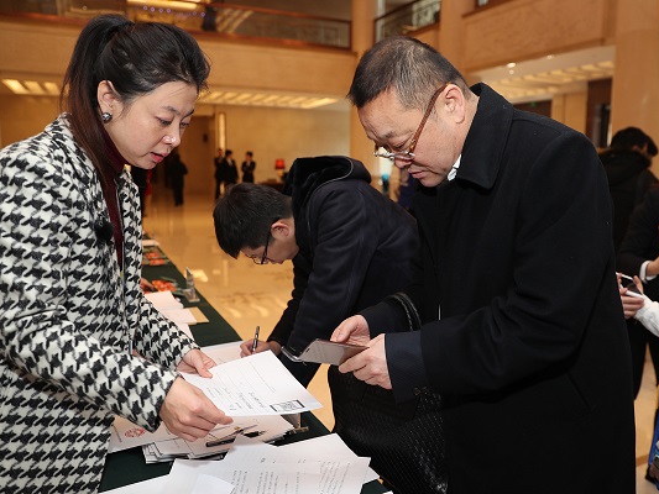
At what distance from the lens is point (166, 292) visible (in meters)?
2.61

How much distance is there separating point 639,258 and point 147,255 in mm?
2865

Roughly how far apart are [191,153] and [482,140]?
1929 centimetres

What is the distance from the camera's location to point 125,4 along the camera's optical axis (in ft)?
37.3

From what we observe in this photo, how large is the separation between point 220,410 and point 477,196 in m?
0.60

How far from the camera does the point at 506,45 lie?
29.9 feet

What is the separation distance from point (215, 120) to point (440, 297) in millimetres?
17635

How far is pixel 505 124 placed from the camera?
1032mm

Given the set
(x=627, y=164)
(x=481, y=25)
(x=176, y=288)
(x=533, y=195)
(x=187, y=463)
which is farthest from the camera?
(x=481, y=25)

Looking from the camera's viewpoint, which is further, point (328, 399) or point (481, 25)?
point (481, 25)

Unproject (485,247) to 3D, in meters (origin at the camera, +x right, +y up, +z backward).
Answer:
(0.28, 0.00, -1.02)

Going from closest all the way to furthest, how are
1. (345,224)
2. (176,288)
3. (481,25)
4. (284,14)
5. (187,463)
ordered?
(187,463) < (345,224) < (176,288) < (481,25) < (284,14)

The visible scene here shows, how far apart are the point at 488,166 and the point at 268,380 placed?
60 cm

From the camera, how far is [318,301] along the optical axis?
1.59 metres

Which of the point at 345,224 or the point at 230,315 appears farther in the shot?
the point at 230,315

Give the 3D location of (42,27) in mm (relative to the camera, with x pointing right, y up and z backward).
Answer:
(-5313, 4066, -10491)

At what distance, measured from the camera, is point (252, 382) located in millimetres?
1154

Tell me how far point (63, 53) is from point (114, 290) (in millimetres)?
11404

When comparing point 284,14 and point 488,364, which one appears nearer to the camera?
point 488,364

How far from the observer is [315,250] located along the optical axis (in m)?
1.63

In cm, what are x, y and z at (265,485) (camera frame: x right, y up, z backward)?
(-12, -45, -106)

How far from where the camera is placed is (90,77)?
1013 mm

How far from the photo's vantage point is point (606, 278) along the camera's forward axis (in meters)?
1.04
